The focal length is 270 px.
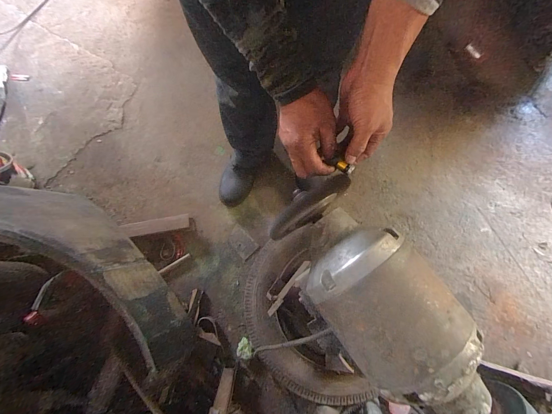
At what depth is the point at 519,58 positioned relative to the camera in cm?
114.7

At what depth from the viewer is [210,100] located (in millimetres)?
1105

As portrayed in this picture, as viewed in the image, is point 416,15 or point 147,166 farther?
point 147,166

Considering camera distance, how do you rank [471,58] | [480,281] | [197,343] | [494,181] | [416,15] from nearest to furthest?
[416,15], [197,343], [480,281], [494,181], [471,58]

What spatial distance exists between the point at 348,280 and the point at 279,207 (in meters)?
0.679

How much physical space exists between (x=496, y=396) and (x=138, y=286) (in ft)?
2.415

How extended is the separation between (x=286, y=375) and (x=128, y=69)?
4.273 ft

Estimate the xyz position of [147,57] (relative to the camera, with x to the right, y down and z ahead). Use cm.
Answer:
(-55.8, -64.8, 118.5)

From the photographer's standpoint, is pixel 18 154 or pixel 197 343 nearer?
pixel 197 343

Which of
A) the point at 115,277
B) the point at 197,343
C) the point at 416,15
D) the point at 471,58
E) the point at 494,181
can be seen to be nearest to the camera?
the point at 416,15

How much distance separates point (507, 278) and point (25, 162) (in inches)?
69.43

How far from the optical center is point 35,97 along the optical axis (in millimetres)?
1127

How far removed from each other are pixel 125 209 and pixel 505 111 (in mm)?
1532

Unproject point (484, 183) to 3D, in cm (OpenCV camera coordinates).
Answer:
(76.8, -8.6, 101.0)

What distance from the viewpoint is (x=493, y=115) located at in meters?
1.098

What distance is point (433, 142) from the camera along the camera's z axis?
1067mm

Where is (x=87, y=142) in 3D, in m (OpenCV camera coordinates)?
(-0.738, -0.253, 1.069)

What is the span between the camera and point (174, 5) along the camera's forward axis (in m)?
1.270

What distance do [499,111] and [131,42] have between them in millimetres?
1570

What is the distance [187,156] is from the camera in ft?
3.511

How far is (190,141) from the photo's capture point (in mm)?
1086

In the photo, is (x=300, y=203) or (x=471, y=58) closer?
(x=300, y=203)

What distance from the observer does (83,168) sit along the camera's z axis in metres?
1.050
